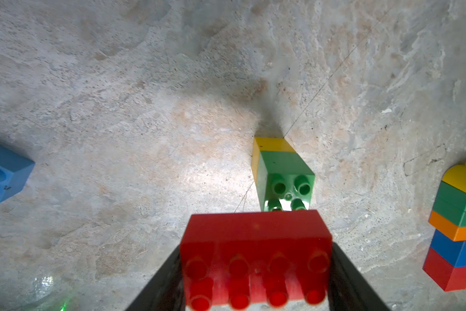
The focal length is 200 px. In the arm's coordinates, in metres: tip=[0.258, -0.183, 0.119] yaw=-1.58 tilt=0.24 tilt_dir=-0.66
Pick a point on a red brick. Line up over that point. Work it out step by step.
Red brick: at (254, 229)
Going straight down, the gripper lands at: (257, 250)
Offset right in the picture: about -0.001 m
Offset up in the picture: about 0.015 m
Picture right, in the arm's axes = (cos(yaw), sin(yaw)) = (cos(-1.58), sin(-1.58)) = (-0.009, -1.000)
Picture up, in the arm's axes = (-sin(yaw), cos(yaw)) = (1.000, -0.009)
Move = offset right * picture right + offset up * picture up = -0.001 * (-0.009, -1.000) + 0.015 * (1.000, -0.009) = (0.015, 0.001) m
Goal = tip + move = (0.258, -0.183) + (0.015, 0.001) = (0.273, -0.182) m
Length of the move = sqrt(0.015^2 + 0.001^2) = 0.015 m
Already lined up (within 0.02 m)? 0.015 < 0.02, so yes
